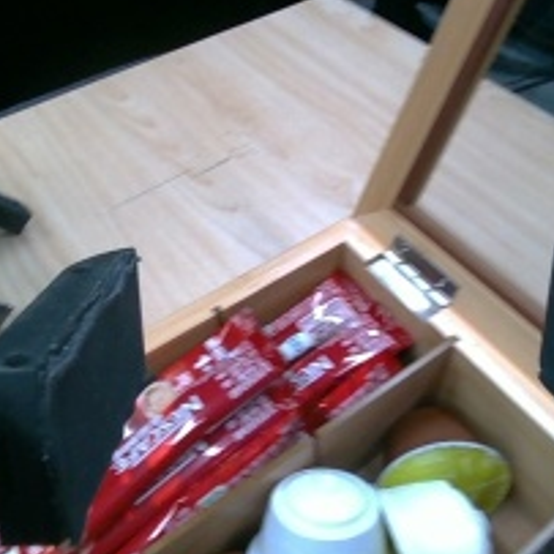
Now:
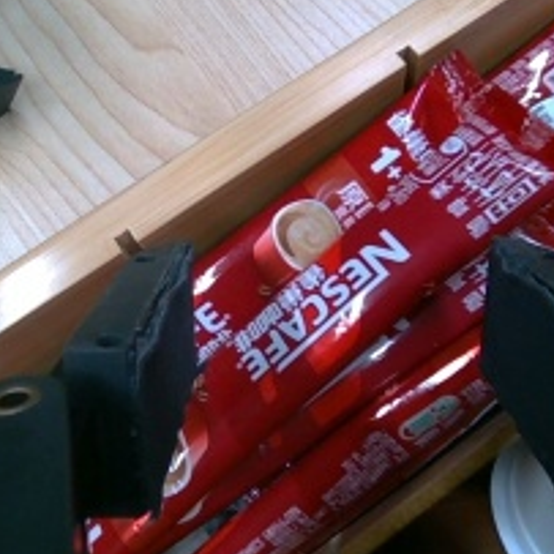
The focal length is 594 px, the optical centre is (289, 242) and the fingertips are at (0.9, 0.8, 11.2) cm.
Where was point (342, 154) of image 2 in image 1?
[182, 358]
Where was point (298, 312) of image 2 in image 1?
[147, 437]
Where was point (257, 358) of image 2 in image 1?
[123, 462]
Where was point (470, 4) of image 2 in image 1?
[251, 286]
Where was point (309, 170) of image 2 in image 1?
[165, 366]
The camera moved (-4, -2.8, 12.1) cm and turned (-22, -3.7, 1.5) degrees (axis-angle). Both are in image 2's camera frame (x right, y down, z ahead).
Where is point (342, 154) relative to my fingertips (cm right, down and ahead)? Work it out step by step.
In image 1: (182, 358)
Lens distortion: small
With the camera's turn undone = (182, 358) rotated by (22, 3.7, -1.5) degrees = (222, 129)
Disparity in x = 222 - 342 = -120 px
Pixels from centre = 222 - 289 = -67 px
Depth = (focal length * move right - pixels from centre * move ahead) / disparity = (594 * (-4) - (-67) * 12.1) / (-120) = (-2376 - (-810.7)) / (-120) = -1565.3 / (-120) = 13.0 cm
Right of the camera = (x - centre x) * depth / focal length = (342 - 289) * 13.0 / 594 = 1.2 cm
Down from the camera = (y - centre y) * depth / focal length = (154 - 242) * 13.0 / 594 = -1.9 cm
From the fingertips = (right, down, depth) - fingertips = (1.2, -1.9, 13.0) - (0.9, 0.8, 11.2) = (0.3, -2.7, 1.8) cm
Between the fingers? no
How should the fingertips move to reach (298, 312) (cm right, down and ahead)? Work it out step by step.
In image 1: (147, 437)
Lens distortion: small
With the camera's turn undone = (147, 437) rotated by (22, 3.7, -1.5) degrees = (195, 204)
Disparity in y = 204 - 312 = -108 px
Pixels from centre = 204 - 242 = -38 px
Depth = (focal length * move down - pixels from centre * move ahead) / disparity = (594 * (-2.8) - (-38) * 12.1) / (-108) = (-1663.2 - (-459.8)) / (-108) = -1203.4 / (-108) = 11.1 cm
Right of the camera = (x - centre x) * depth / focal length = (298 - 289) * 11.1 / 594 = 0.2 cm
Down from the camera = (y - centre y) * depth / focal length = (312 - 242) * 11.1 / 594 = 1.3 cm
From the fingertips = (right, down, depth) - fingertips = (0.2, 1.3, 11.1) - (0.9, 0.8, 11.2) = (-0.7, 0.5, -0.1) cm
Between the fingers? yes
